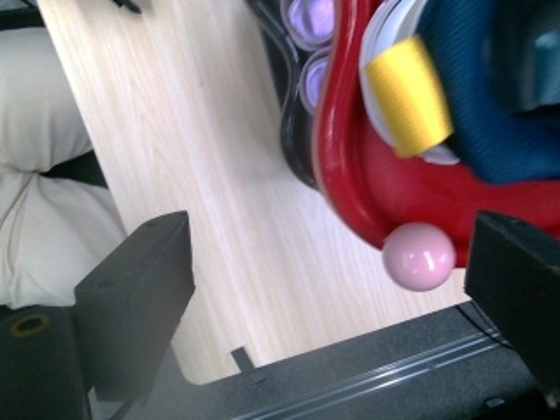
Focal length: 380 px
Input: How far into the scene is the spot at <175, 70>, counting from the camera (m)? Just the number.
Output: 0.464
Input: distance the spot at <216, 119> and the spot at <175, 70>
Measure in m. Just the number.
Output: 0.074
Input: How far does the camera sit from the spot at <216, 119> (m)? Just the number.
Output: 0.479
